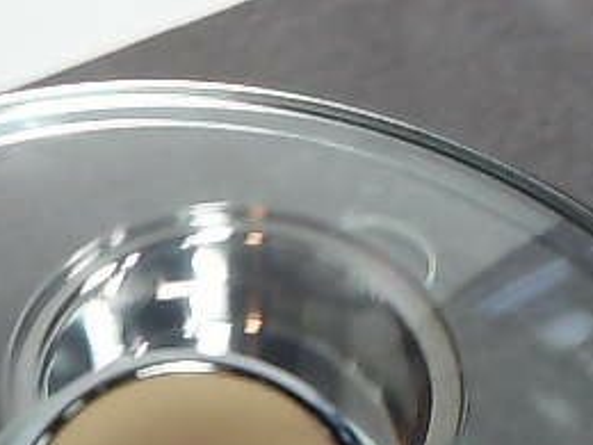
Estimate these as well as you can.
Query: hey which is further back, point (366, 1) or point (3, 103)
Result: Point (366, 1).
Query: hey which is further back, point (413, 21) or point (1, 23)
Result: Point (413, 21).
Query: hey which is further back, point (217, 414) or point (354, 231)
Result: Point (354, 231).
